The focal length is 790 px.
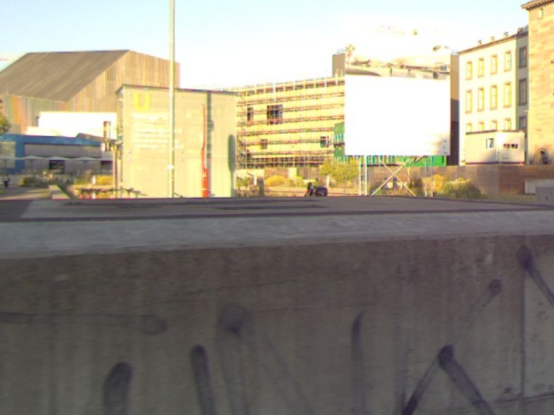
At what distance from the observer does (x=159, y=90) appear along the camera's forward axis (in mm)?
26155

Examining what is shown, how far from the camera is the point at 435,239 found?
267 centimetres

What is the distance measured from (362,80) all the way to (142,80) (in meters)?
7.03

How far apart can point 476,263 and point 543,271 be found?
274 mm

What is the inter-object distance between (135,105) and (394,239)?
78.8 ft

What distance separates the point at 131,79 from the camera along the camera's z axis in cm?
2580

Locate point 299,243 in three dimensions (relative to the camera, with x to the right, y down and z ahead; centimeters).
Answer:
(8, 11, 257)

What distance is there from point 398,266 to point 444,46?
2669cm

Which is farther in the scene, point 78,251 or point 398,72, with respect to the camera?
point 398,72

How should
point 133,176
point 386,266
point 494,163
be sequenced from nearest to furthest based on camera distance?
point 386,266 → point 133,176 → point 494,163

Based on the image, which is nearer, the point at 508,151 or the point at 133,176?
the point at 133,176

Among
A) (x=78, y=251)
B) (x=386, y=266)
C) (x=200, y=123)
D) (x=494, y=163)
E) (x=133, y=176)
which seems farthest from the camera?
(x=494, y=163)

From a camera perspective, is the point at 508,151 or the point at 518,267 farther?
the point at 508,151

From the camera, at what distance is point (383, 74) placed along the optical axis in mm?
27538

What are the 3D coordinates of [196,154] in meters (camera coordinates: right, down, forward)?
(-2.42, -1.65, 26.45)

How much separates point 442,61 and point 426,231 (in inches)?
1037

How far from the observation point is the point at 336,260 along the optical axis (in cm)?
256

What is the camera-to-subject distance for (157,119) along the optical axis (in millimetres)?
26122

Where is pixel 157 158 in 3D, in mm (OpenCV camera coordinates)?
(-3538, -1503, 26232)

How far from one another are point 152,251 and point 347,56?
83.4 feet

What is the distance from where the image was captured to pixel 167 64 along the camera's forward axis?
22.1 meters

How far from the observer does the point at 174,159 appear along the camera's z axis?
86.4 feet

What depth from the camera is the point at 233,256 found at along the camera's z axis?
248cm
